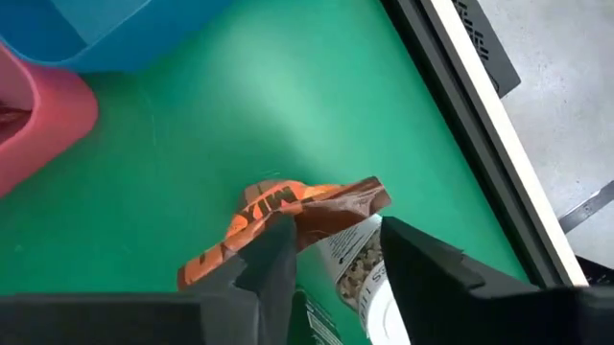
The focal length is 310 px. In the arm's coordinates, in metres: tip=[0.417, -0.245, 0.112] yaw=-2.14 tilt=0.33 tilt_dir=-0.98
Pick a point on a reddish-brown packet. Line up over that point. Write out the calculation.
Reddish-brown packet: pixel (329, 207)
Where the gripper would land: (342, 227)
Gap right in the picture ~ -0.005 m
Gap up in the picture ~ 0.008 m
Picture right, in the arm's axes = (cos(yaw), sin(yaw)) = (cos(-2.14), sin(-2.14)) = (-0.539, -0.842)
Picture up, in the arm's axes = (-sin(yaw), cos(yaw)) = (0.842, -0.539)
Move = gap right * picture right + gap up * picture up = -0.005 * (-0.539, -0.842) + 0.008 * (0.842, -0.539) = (0.009, 0.000) m
New position = tip + move = (0.417, -0.245) + (0.009, 0.000) = (0.426, -0.245) m
Distance to move = sqrt(0.009**2 + 0.000**2) = 0.009 m
Already lined up (within 0.02 m)? 0.009 < 0.02, so yes
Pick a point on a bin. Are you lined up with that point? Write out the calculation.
Bin: pixel (132, 22)
Where the gripper would land: (342, 227)
Gap right in the picture ~ -0.083 m
Gap up in the picture ~ 0.081 m
Picture right, in the arm's axes = (cos(yaw), sin(yaw)) = (cos(-2.14), sin(-2.14)) = (-0.539, -0.842)
Picture up, in the arm's axes = (-sin(yaw), cos(yaw)) = (0.842, -0.539)
Move = gap right * picture right + gap up * picture up = -0.083 * (-0.539, -0.842) + 0.081 * (0.842, -0.539) = (0.113, 0.026) m
New position = tip + move = (0.417, -0.245) + (0.113, 0.026) = (0.530, -0.219) m
Distance to move = sqrt(0.113**2 + 0.026**2) = 0.116 m
Lined up (within 0.02 m)? 0.116 >= 0.02, so no
